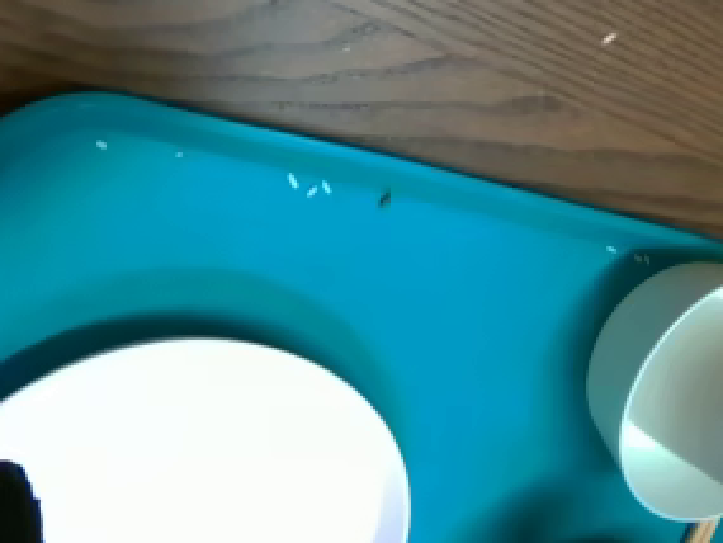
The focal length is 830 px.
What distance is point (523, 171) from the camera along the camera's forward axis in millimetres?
326

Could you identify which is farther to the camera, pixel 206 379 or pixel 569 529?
pixel 569 529

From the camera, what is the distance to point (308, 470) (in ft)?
1.093

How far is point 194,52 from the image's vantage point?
273mm

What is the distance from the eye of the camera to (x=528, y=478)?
38.6 cm

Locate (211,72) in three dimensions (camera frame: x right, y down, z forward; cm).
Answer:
(-4.9, -6.7, 27.7)

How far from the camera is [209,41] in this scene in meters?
0.273

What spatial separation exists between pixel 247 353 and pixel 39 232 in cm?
8.1

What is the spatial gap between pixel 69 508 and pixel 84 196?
0.375 ft

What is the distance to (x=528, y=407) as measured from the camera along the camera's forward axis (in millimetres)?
370

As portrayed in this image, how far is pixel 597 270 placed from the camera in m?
0.354

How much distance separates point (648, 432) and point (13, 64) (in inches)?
10.73

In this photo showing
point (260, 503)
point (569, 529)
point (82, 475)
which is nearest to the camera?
point (82, 475)

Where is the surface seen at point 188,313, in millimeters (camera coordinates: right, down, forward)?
(-61, 15, 304)

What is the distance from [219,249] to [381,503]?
0.417ft

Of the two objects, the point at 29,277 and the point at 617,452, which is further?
the point at 617,452

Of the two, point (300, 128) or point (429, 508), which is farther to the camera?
point (429, 508)

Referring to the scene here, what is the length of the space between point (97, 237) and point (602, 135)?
198 mm

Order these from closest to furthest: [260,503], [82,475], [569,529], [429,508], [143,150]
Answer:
[143,150], [82,475], [260,503], [429,508], [569,529]

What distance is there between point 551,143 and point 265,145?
0.118m

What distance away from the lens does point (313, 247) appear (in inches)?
12.16

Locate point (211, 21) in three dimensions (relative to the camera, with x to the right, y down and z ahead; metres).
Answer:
(-0.049, -0.082, 0.271)

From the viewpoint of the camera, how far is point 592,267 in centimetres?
35.3
